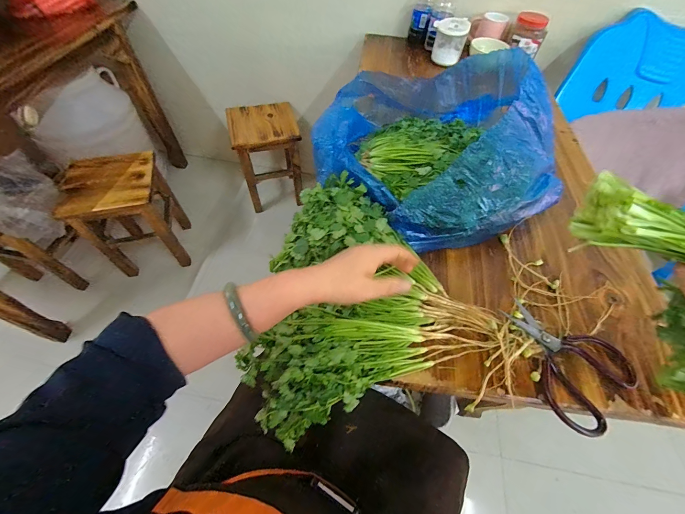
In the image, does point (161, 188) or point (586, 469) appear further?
point (161, 188)

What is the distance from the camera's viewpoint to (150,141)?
4.893ft

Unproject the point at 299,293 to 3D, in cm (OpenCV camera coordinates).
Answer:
(-4.8, 4.0, 32.7)

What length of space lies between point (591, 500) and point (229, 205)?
1771 mm

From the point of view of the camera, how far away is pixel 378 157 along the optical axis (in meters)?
0.573

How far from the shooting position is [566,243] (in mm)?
546

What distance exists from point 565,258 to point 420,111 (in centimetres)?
42.7

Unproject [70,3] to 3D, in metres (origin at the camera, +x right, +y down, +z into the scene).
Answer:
(-1.003, -0.936, 1.086)

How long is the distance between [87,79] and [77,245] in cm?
63.8

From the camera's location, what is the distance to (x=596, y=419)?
14.98 inches

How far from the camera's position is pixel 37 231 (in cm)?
90.1

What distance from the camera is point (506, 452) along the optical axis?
1.014m

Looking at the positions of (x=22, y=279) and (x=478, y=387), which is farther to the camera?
(x=22, y=279)

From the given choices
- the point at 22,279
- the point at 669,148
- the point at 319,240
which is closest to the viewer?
the point at 319,240

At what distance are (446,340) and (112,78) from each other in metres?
1.615

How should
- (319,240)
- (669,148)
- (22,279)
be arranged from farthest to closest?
(22,279), (669,148), (319,240)

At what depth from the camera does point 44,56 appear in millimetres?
983

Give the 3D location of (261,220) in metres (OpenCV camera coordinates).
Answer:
(-0.424, -0.191, 1.541)

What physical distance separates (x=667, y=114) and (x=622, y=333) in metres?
0.969

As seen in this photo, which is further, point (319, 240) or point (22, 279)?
point (22, 279)

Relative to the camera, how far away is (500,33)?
3.150 ft

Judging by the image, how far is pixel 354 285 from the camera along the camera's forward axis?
12.99 inches

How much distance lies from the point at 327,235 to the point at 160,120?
1.515m
